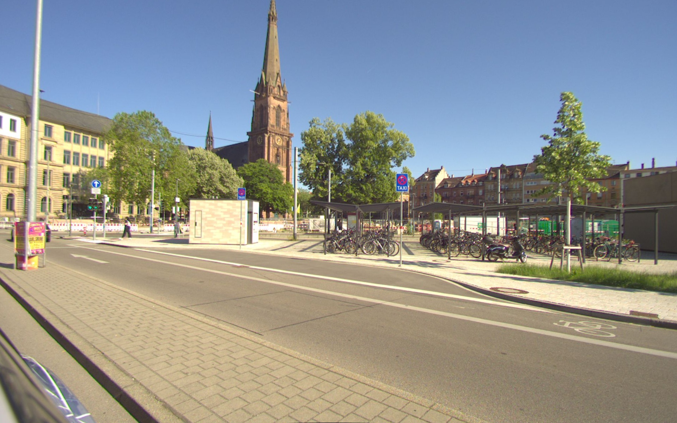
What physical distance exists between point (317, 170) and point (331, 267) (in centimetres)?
5360

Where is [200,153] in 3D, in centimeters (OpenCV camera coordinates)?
(-2762, -1142, 7318)

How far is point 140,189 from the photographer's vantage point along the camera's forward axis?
195 feet

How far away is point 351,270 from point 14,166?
249 feet

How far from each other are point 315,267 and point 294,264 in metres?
0.98

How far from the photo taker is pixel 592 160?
10923 mm

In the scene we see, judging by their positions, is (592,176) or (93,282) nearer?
(93,282)

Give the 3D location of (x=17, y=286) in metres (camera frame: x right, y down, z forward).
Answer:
(-6.40, 1.50, 7.13)

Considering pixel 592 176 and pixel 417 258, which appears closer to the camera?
pixel 592 176

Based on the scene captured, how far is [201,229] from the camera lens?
22345 mm

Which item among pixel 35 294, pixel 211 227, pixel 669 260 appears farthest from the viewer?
pixel 211 227

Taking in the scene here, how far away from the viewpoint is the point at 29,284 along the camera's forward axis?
7346mm

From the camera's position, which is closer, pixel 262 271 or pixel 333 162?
pixel 262 271

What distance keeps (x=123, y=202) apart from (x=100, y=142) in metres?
11.8

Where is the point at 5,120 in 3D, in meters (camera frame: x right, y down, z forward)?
(-55.81, -14.81, 59.84)

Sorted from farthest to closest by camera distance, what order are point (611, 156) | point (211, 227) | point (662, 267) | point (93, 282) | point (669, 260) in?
point (211, 227) → point (669, 260) → point (662, 267) → point (611, 156) → point (93, 282)

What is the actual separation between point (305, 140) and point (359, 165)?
410 inches

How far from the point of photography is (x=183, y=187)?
65.0 m

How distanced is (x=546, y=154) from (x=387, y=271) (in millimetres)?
6902

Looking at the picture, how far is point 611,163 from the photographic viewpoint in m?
11.6

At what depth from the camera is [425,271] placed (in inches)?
438

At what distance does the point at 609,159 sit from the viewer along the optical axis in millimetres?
10477

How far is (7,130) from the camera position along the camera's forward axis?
60.2 metres
